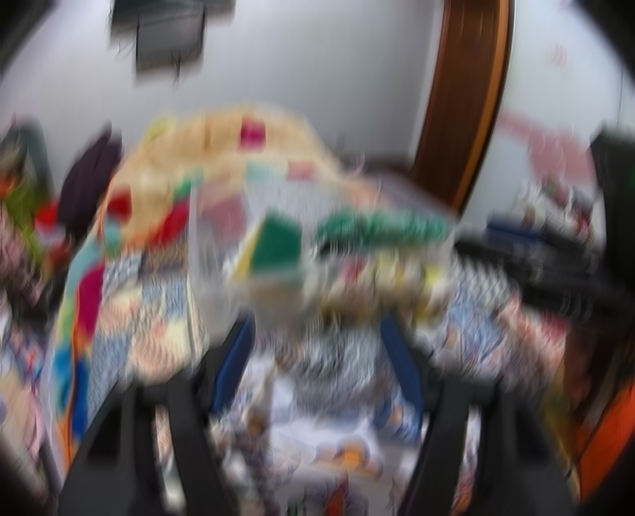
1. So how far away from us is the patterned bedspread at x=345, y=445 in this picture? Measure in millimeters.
119 mm
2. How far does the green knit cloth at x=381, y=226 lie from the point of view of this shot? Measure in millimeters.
180 mm
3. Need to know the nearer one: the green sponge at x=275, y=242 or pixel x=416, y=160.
The green sponge at x=275, y=242
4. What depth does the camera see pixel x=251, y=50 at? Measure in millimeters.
1027 mm
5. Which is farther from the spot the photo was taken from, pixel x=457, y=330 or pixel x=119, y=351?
Pixel x=457, y=330
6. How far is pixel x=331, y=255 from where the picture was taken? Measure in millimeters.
207 mm
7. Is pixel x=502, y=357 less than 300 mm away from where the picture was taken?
Yes
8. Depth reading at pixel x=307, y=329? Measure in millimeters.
189 mm
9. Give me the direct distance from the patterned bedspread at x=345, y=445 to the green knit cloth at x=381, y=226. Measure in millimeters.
157 mm
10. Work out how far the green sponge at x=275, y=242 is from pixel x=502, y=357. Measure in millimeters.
238 mm
